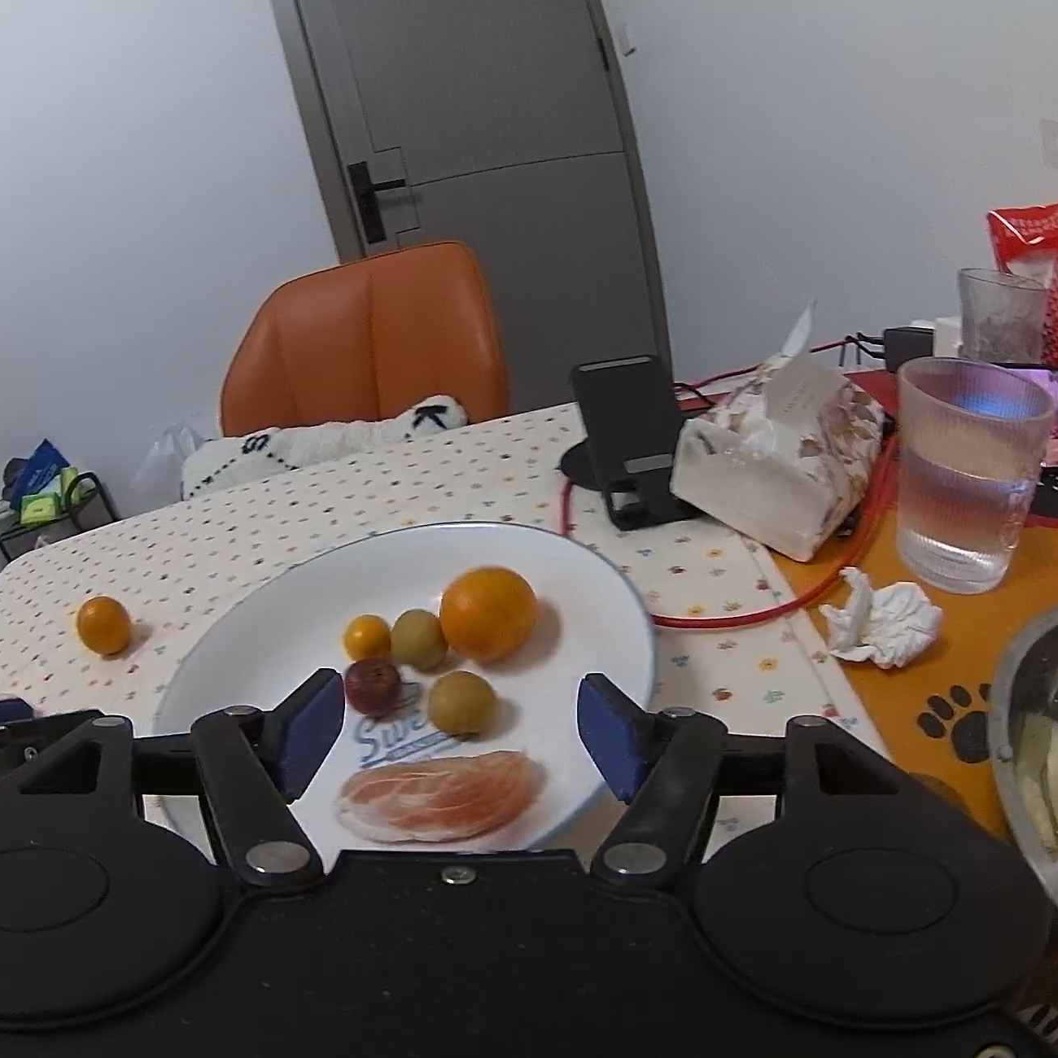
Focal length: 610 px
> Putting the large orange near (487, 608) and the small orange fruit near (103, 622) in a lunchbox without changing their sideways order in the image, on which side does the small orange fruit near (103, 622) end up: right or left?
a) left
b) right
a) left
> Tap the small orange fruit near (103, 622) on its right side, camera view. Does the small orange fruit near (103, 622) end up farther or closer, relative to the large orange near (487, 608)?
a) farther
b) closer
a) farther
